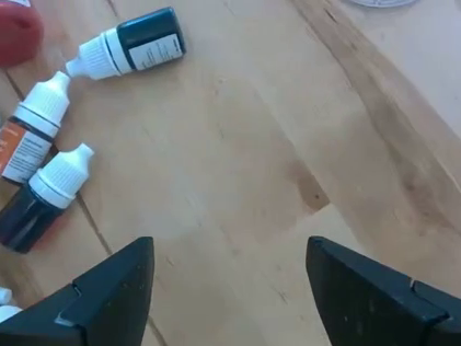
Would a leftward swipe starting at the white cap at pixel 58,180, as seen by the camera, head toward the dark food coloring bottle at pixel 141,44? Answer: no
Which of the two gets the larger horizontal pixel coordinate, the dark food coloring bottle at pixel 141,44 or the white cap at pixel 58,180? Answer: the dark food coloring bottle
